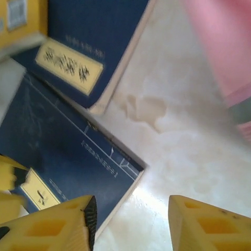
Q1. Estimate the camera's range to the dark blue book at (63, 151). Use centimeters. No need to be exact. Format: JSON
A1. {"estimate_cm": 22}

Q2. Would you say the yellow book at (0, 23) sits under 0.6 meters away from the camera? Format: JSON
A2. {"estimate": true}

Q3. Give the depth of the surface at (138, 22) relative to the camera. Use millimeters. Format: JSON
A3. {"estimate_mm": 177}

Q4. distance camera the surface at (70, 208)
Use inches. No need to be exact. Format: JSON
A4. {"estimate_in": 3}

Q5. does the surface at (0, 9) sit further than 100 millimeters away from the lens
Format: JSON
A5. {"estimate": true}

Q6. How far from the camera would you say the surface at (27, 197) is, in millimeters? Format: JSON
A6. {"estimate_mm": 245}

